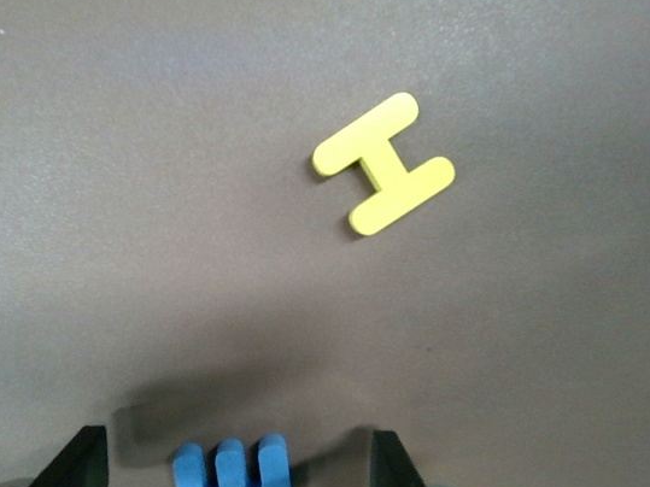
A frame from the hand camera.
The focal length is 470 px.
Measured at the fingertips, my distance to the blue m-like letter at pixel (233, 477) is 1.8 centimetres.
